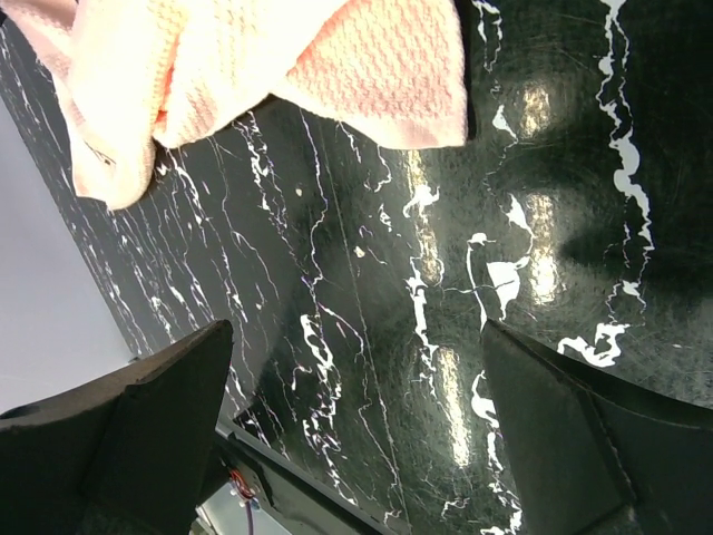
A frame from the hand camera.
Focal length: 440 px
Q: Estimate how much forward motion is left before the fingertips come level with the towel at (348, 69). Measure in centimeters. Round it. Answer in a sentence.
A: Measured along the approach axis, the fingertips are short of the towel by 9 centimeters.
